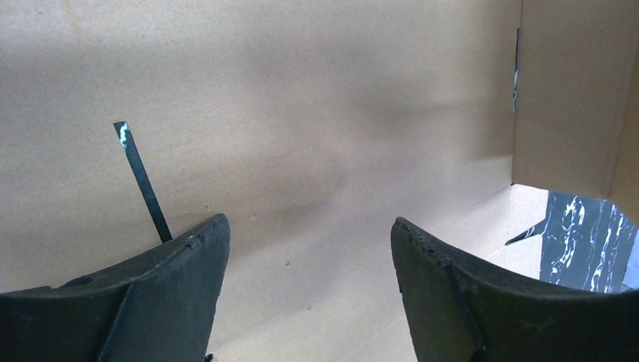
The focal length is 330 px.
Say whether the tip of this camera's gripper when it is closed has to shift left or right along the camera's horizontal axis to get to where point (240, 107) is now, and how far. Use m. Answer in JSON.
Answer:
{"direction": "left", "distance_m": 0.029}

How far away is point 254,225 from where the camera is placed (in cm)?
15.9

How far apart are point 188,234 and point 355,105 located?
4.13 inches

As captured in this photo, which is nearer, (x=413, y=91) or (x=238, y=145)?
(x=238, y=145)

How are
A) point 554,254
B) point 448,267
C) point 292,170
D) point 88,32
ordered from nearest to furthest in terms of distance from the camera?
point 448,267 → point 88,32 → point 292,170 → point 554,254

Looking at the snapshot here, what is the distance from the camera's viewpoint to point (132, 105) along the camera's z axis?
0.121 m

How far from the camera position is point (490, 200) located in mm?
262

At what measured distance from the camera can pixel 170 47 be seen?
0.400 feet

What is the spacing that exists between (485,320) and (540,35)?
9.26 inches

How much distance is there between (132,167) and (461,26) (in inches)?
7.77

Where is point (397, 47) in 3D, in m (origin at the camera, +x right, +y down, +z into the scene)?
(0.046, -0.074, 0.176)

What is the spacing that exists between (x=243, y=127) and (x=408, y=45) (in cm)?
10.5

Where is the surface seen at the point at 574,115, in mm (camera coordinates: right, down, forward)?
(179, -47, 220)

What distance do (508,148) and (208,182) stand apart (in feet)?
0.761

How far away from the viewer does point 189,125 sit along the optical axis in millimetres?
132

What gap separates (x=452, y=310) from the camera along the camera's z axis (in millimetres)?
84

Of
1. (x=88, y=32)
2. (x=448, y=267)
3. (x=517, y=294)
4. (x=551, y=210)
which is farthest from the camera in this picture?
(x=551, y=210)

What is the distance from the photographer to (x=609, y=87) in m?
0.201

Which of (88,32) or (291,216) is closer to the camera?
(88,32)

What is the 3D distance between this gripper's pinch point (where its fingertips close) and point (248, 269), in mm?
42

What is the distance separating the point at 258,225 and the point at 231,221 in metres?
0.014

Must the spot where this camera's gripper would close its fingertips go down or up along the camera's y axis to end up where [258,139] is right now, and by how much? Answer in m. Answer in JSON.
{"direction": "up", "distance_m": 0.038}

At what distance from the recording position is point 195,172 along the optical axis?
13.8 cm

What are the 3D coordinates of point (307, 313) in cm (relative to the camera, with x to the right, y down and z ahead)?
(-0.4, 7.6, 19.0)

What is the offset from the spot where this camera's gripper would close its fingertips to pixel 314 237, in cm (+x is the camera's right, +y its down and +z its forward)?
(0.3, 1.2, 3.0)

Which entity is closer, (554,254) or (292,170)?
(292,170)

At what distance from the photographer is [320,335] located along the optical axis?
0.201m
